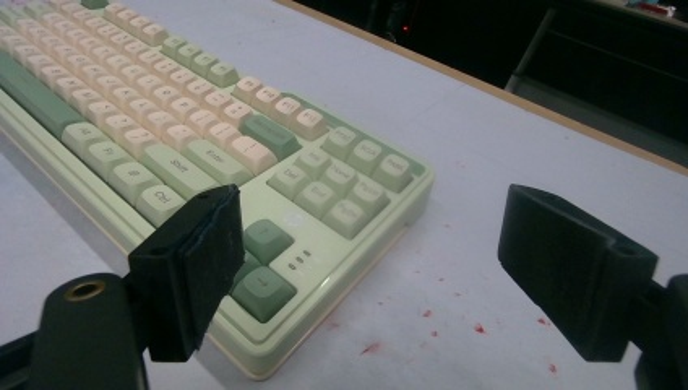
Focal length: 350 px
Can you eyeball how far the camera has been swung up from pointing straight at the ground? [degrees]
50

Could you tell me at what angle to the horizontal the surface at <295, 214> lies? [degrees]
5

